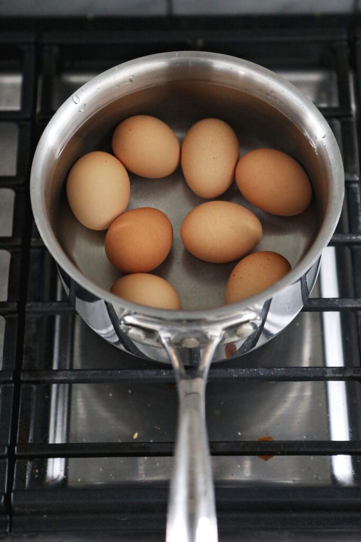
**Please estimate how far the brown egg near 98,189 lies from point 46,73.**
approximately 145 millimetres

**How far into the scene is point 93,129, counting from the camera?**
approximately 684 millimetres

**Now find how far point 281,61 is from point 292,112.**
approximately 146 millimetres

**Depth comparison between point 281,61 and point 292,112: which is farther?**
point 281,61

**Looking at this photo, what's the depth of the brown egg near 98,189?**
approximately 662 millimetres

